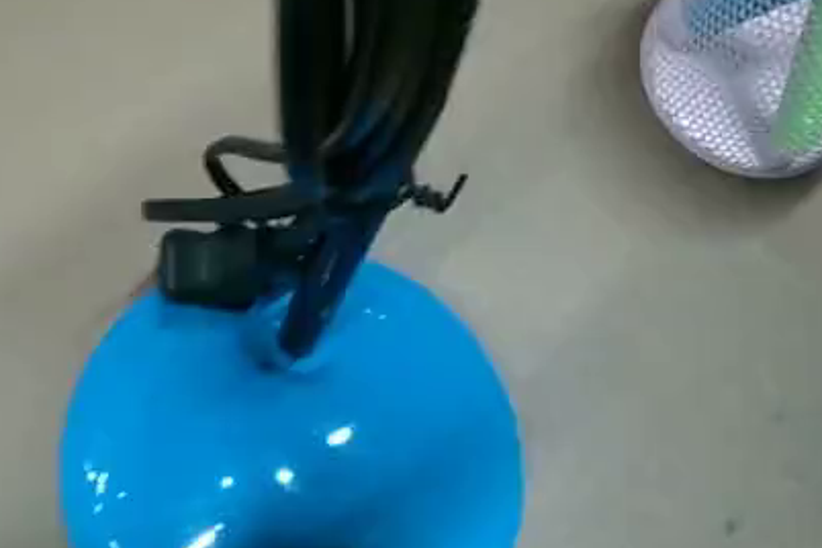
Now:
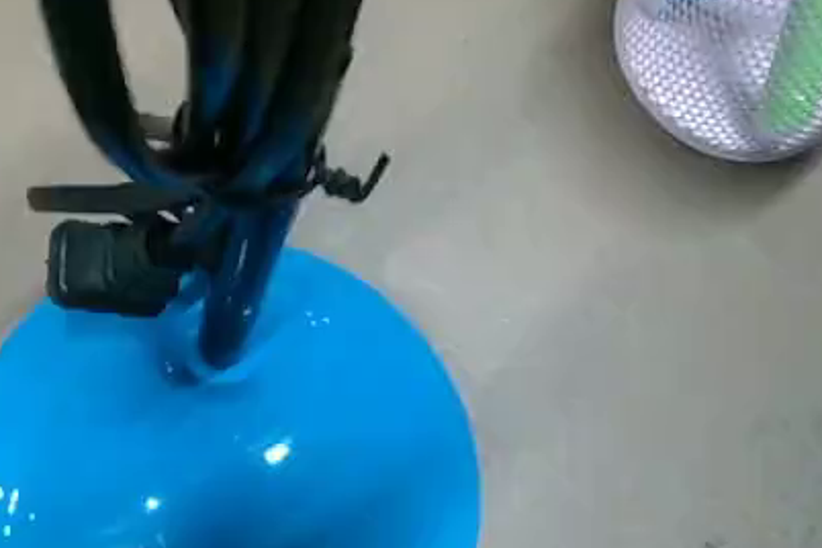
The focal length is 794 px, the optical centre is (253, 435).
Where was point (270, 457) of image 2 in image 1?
[336, 440]
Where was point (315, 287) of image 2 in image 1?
[378, 289]
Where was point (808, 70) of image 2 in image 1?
[816, 97]
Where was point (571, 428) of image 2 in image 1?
[602, 418]
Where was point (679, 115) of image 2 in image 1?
[700, 136]
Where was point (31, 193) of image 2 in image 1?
[144, 205]
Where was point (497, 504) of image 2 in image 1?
[536, 485]
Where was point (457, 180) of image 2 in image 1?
[499, 196]
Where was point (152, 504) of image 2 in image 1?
[230, 481]
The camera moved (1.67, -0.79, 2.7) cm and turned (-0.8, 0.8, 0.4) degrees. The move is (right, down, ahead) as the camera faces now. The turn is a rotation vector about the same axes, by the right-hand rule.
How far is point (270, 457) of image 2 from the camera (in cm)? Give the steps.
In image 1: (336, 440)
Lens distortion: small
Corrected for the turn = (336, 440) rotated by (0.8, -0.8, -0.4) degrees = (325, 428)
Disparity in x = 325 - 270 = 55 px
Pixels from centre = 325 - 253 = 72 px
Depth = (focal length * move right - pixels from centre * move ahead) / disparity = (794 * 1.67 - 72 * 2.7) / 55 = (1325.98 - 194.4) / 55 = 1131.58 / 55 = 20.6 cm
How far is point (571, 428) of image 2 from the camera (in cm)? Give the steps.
In image 1: (602, 418)
Lens distortion: small
Corrected for the turn = (602, 418) rotated by (0.8, -0.8, -0.4) degrees = (589, 405)
Disparity in y = 405 - 428 = -23 px
Pixels from centre = 405 - 435 = -30 px
Depth = (focal length * move down - pixels from centre * move ahead) / disparity = (794 * (-0.79) - (-30) * 2.7) / (-23) = (-627.26 - (-81)) / (-23) = -546.26 / (-23) = 23.8 cm
